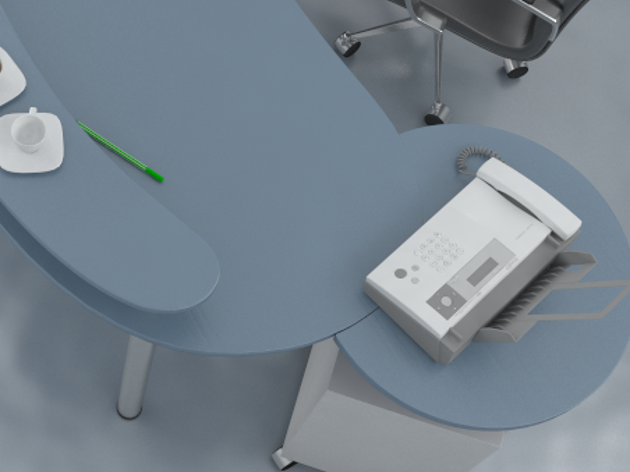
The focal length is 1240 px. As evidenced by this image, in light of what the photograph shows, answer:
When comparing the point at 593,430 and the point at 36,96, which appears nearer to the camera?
the point at 36,96

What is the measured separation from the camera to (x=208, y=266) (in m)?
2.13

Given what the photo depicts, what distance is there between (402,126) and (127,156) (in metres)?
1.21

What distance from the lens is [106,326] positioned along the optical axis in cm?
299

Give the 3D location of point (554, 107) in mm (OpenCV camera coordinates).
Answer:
(642, -345, 3499)

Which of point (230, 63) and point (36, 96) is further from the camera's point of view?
point (230, 63)

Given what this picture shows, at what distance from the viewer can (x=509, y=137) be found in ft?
8.29

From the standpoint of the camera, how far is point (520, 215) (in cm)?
237

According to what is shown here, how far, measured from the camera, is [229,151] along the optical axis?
239cm

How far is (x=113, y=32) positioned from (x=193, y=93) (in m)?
0.21

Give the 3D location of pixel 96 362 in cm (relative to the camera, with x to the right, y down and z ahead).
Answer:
(-53, 31, 295)

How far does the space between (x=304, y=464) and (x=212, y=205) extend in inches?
32.2

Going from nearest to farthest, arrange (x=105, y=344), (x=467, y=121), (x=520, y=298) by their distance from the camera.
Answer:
(x=520, y=298) → (x=105, y=344) → (x=467, y=121)

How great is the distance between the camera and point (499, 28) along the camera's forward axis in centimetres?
308

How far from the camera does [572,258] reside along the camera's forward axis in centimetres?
233

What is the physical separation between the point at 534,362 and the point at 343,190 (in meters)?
0.48

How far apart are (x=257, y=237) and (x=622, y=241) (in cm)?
71

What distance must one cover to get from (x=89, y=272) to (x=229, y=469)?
0.98 meters

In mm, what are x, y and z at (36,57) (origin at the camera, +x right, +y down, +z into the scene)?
(-543, -350, 2396)

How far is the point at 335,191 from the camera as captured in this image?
2.40m

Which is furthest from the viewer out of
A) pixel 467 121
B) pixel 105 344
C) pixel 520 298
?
pixel 467 121

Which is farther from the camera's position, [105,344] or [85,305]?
[105,344]

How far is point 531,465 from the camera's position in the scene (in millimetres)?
3064
